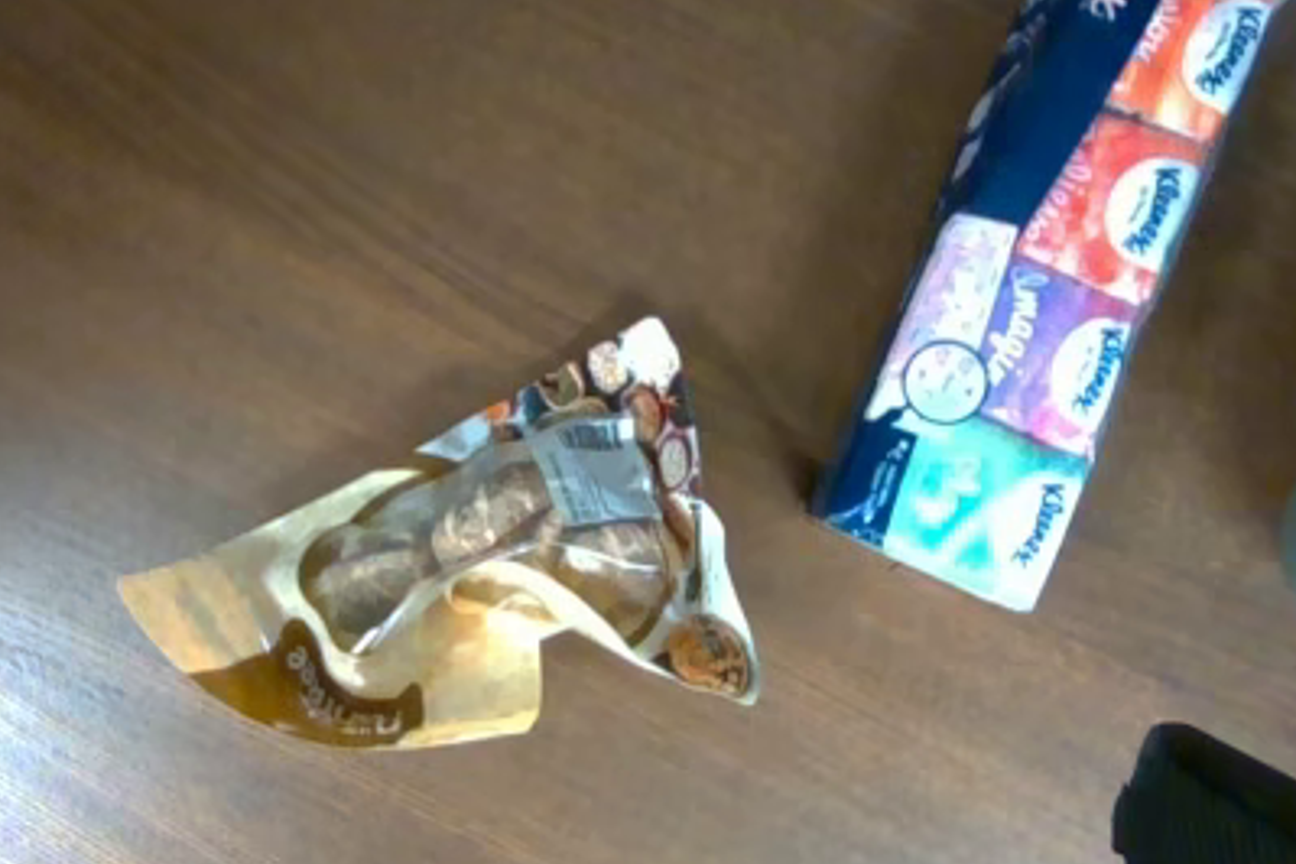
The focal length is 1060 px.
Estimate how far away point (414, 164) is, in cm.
40.5
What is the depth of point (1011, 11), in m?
0.395
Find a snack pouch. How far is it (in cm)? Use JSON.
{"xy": [365, 618], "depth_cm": 36.0}
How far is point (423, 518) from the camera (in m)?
0.379
